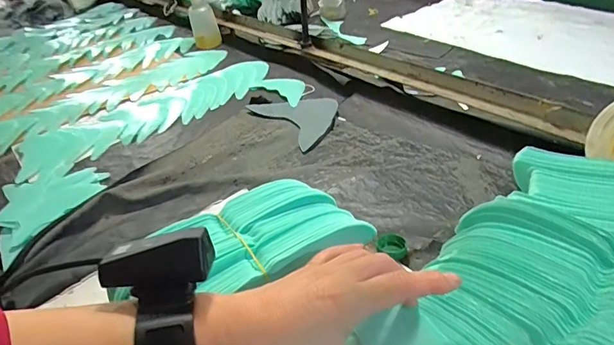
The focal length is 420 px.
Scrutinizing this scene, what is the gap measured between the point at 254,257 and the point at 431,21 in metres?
0.814

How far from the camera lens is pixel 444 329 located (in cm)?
31.9

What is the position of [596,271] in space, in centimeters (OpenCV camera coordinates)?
(23.2, 7.9, 33.5)

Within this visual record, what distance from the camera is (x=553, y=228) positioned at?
1.236 feet

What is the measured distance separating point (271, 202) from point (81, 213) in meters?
0.267

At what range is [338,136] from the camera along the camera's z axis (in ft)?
2.080

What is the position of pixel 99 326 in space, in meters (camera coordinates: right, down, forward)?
(-0.128, 0.095, 0.257)

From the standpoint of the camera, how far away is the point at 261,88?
790 mm

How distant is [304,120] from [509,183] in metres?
0.312

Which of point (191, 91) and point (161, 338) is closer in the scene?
point (161, 338)

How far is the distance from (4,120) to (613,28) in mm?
1224

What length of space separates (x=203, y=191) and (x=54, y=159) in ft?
0.997

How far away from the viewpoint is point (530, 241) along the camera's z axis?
368 millimetres

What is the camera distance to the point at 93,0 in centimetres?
149.8

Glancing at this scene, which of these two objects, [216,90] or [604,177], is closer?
[604,177]

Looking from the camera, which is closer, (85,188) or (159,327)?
(159,327)

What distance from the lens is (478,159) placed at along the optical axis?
555 mm

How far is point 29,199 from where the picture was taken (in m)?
0.598

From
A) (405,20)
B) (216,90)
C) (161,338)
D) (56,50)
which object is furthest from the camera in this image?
(56,50)

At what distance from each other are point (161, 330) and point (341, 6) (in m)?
0.978

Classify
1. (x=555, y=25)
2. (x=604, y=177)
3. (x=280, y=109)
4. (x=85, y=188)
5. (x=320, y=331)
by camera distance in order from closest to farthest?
(x=320, y=331) < (x=604, y=177) < (x=85, y=188) < (x=280, y=109) < (x=555, y=25)

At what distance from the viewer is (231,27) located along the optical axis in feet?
3.294

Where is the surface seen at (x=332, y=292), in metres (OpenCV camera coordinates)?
(0.018, 0.083, 0.291)
